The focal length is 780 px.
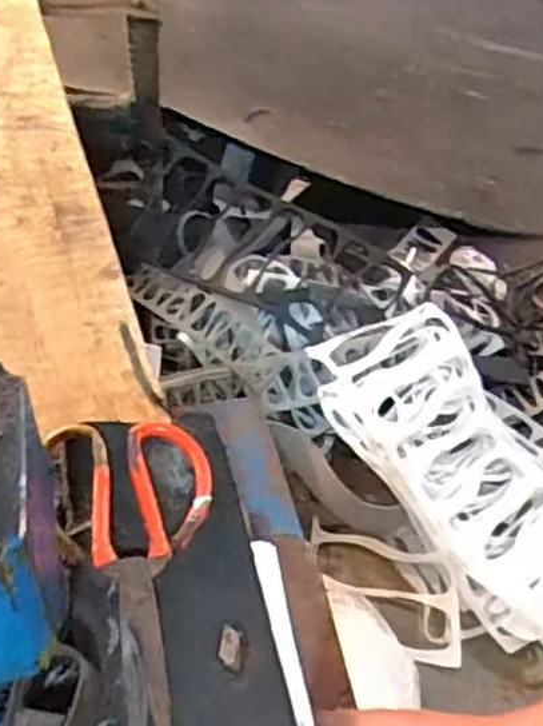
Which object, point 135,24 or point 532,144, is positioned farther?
point 532,144

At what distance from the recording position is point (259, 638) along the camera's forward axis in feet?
1.409

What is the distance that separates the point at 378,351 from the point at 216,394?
326mm

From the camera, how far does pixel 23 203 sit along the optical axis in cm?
90.8

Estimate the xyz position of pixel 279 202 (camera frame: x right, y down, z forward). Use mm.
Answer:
(17, -345, 1680)

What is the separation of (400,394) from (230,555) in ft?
3.440

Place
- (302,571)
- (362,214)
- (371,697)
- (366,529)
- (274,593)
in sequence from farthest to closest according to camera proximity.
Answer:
(362,214), (366,529), (371,697), (302,571), (274,593)

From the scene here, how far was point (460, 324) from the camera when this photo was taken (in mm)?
1637

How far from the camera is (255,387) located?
1.544 meters

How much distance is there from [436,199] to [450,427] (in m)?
0.660

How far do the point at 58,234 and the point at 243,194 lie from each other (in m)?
0.967

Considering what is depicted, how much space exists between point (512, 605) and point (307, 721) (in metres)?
0.945

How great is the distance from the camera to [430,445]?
1451 millimetres

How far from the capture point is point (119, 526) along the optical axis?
465 mm

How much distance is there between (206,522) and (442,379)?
1121 millimetres

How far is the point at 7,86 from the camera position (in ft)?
3.701

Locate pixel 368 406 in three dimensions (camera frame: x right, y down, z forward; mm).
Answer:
(178, 79, 1451)

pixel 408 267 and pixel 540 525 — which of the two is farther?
pixel 408 267

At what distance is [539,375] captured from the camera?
165.9 centimetres

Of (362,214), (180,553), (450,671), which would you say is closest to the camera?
(180,553)

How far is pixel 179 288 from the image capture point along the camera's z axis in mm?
1590

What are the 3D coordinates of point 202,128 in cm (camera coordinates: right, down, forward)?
(-16.7, -56.4, 187.6)

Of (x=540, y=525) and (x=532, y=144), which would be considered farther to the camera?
(x=532, y=144)
